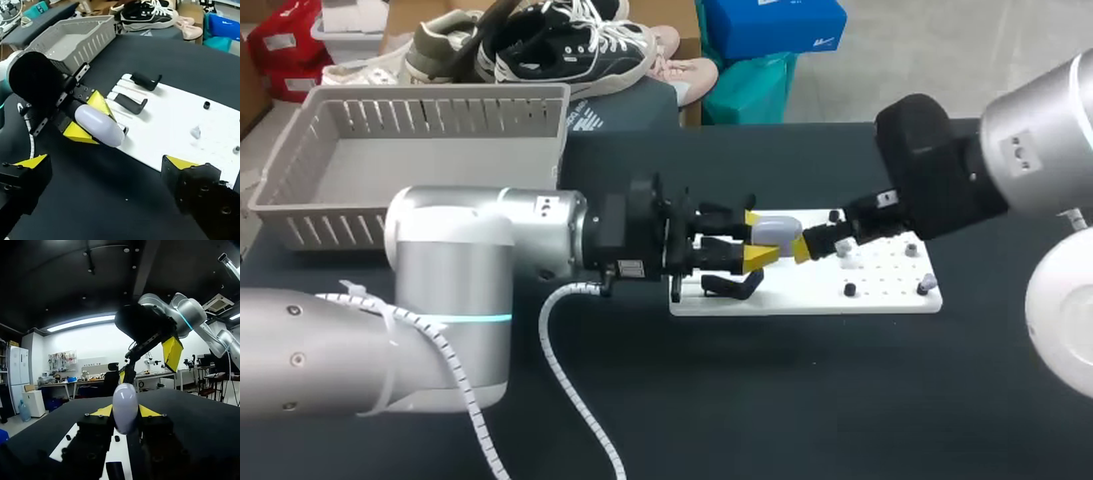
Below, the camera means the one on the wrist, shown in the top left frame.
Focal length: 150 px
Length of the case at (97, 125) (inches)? 2.2
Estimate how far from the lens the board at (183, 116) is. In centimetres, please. 24.4
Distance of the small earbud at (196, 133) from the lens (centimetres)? 18.9
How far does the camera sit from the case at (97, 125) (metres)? 0.135
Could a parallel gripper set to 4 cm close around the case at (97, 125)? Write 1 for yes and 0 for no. 1
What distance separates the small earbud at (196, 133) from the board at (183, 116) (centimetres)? 5.9
